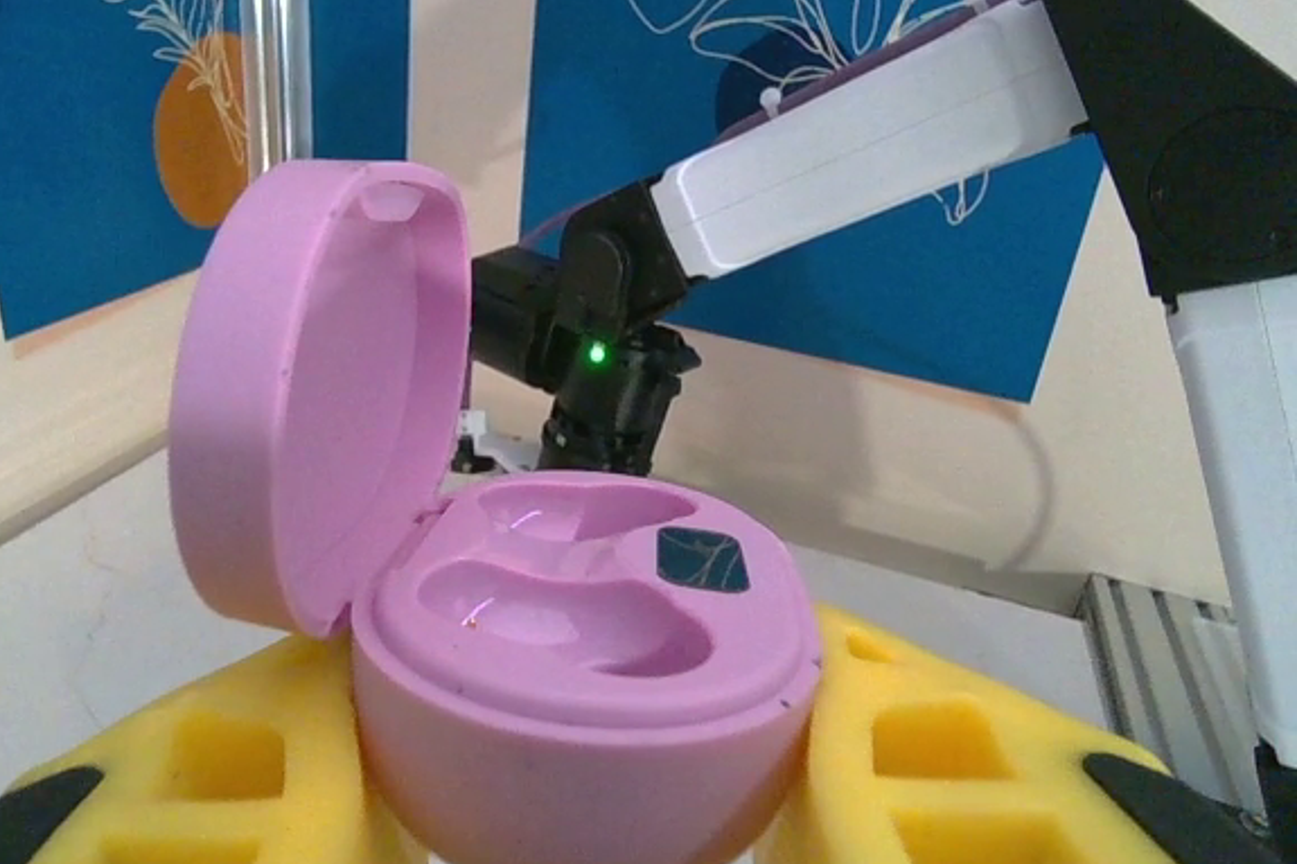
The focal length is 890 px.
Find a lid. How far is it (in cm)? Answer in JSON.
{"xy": [328, 328], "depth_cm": 8.3}
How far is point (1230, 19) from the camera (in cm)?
53.8
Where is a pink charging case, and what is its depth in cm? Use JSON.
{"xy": [607, 655], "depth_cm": 7.2}
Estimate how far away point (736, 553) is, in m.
0.085
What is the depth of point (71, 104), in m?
0.609
